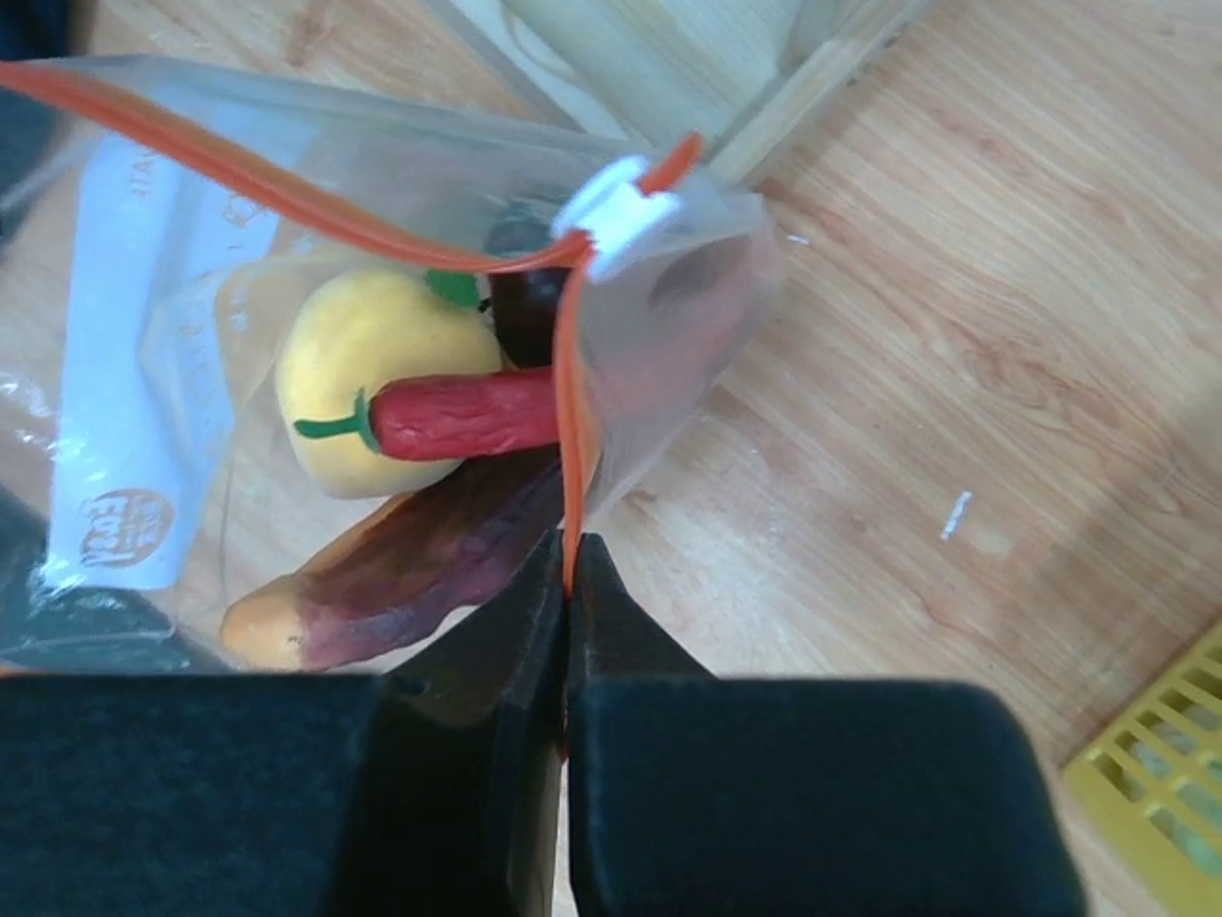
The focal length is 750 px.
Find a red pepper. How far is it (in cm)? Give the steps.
Position in the image: (430, 419)
Edge pixels: (421, 377), (429, 459)
Span in the image = √((429 − 421)² + (459 − 377)²) = 82 px
True span ≈ 2.4 cm
Depth = focal length × true span ÷ span in the image = 750 × 2.4 ÷ 82 = 22.0 cm
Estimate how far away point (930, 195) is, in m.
0.358
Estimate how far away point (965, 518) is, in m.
0.366
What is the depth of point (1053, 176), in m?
0.355
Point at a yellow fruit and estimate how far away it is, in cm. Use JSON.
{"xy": [371, 329], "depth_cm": 22.3}
